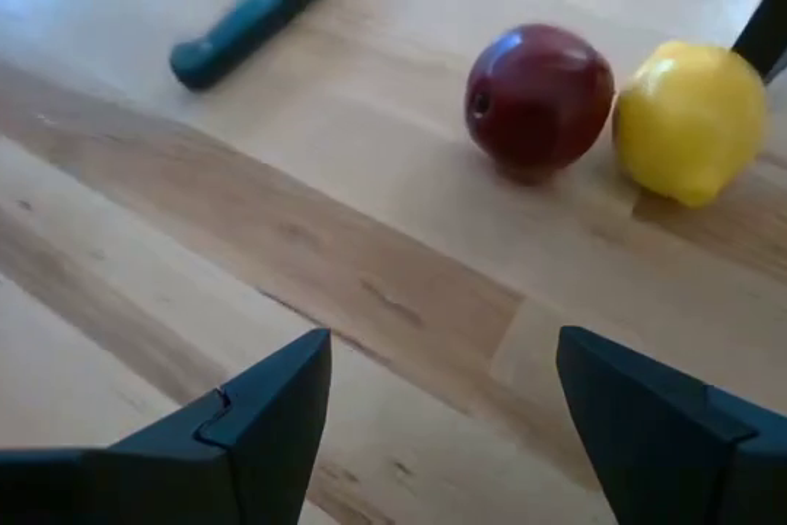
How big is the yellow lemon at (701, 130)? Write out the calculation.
Actual span ≈ 4.4 cm
Opposite edges: (634, 75), (745, 165)
Span in pixels = √((745 − 634)² + (165 − 75)²) = 143 px
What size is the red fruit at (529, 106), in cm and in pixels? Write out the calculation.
Actual span ≈ 4.6 cm
Opposite edges: (486, 150), (591, 45)
Span in pixels = √((591 − 486)² + (150 − 45)²) = 148 px
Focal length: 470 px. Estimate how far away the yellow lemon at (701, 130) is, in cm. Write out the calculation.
Distance = focal length × actual span ÷ span in pixels = 470 × 4.4 ÷ 143 = 14.5 cm
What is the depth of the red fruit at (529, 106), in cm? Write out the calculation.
Distance = focal length × actual span ÷ span in pixels = 470 × 4.6 ÷ 148 = 14.6 cm
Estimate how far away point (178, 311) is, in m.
0.165
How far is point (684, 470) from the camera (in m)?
0.066
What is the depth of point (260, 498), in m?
0.066
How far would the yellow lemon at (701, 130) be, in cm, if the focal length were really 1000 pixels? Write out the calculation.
Distance = focal length × actual span ÷ span in pixels = 1000 × 4.4 ÷ 143 = 30.8 cm
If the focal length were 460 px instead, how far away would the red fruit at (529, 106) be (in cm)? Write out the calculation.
Distance = focal length × actual span ÷ span in pixels = 460 × 4.6 ÷ 148 = 14.3 cm
